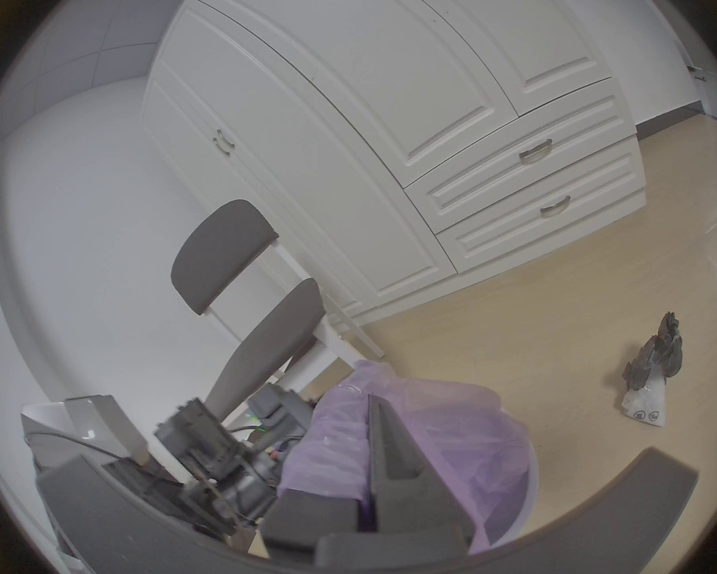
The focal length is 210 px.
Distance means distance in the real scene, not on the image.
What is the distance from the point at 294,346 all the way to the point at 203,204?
103.8 cm

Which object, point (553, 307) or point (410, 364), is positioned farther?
point (410, 364)

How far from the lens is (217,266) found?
570 mm

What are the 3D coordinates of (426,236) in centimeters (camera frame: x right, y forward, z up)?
(23.2, 67.4, 17.3)

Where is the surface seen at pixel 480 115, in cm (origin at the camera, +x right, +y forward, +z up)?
(31.9, 40.1, 45.7)

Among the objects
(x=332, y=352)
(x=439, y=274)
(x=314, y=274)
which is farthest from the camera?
(x=314, y=274)

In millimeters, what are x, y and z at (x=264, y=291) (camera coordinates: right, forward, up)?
(-506, 1061, -24)

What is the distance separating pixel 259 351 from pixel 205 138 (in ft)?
3.029

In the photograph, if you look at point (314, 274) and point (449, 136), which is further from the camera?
point (314, 274)

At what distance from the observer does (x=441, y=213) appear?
1.995 feet

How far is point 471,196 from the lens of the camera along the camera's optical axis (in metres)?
0.542

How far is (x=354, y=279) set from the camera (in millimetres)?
898

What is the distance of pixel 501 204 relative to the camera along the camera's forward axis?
52.4 centimetres

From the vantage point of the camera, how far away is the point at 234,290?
3.184ft

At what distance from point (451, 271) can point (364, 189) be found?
1.397ft

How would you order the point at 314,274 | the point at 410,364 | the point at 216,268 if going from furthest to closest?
the point at 314,274
the point at 410,364
the point at 216,268

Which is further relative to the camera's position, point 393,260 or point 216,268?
point 393,260

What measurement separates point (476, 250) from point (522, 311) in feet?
0.838

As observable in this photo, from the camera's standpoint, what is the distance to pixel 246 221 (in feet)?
1.879

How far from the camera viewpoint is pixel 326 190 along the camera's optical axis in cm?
67.7

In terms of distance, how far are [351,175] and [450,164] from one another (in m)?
0.305

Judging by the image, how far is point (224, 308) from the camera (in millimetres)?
966

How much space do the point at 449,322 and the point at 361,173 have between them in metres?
0.582
